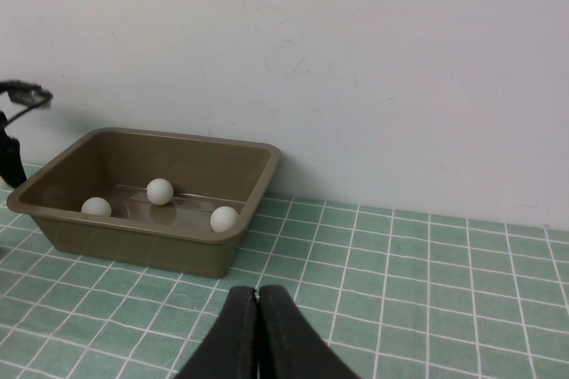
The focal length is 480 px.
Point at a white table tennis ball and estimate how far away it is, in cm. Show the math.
Pixel: (160, 188)
Edge pixels: (160, 178), (160, 205)
Apparent size = 205 - 178 = 27 px
True size ≈ 4.0 cm
Distance = focal length × true size / apparent size = 480 × 4.0 / 27 = 71.1 cm
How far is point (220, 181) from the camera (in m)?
0.726
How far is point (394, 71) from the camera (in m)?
0.597
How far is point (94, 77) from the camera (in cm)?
73.7
